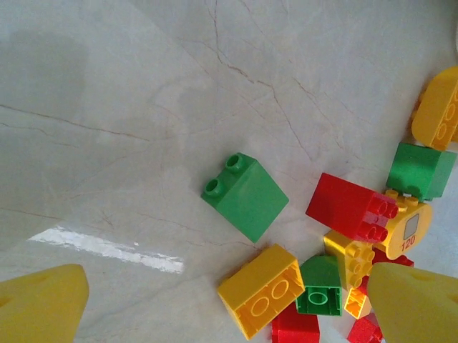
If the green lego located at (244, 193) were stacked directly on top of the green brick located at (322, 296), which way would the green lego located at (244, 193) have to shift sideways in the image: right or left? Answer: Right.
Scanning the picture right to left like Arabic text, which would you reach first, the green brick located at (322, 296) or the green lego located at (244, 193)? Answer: The green brick.
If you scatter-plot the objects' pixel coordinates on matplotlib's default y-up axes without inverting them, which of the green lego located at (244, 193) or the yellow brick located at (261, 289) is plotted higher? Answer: The yellow brick.
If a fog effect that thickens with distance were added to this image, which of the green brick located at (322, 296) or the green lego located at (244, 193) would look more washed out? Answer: The green brick.
